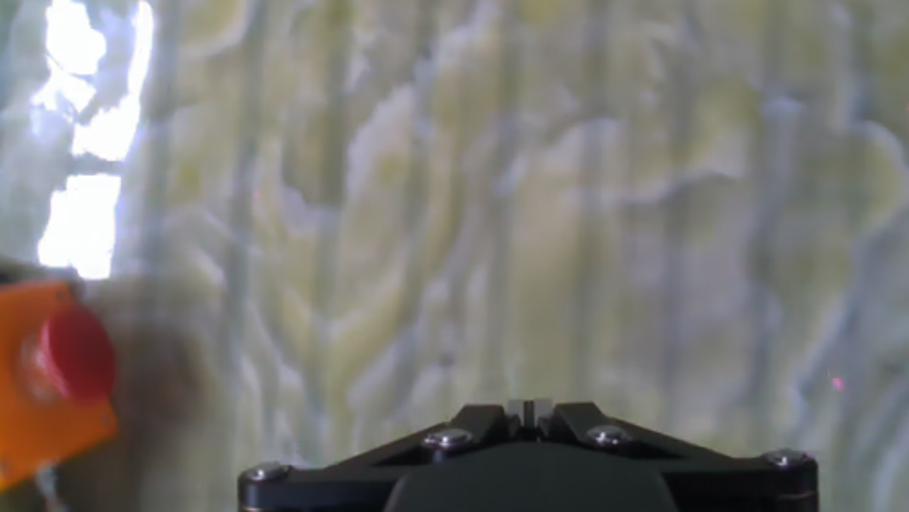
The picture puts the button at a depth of 32.1 cm.
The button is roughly 3.0 cm across.
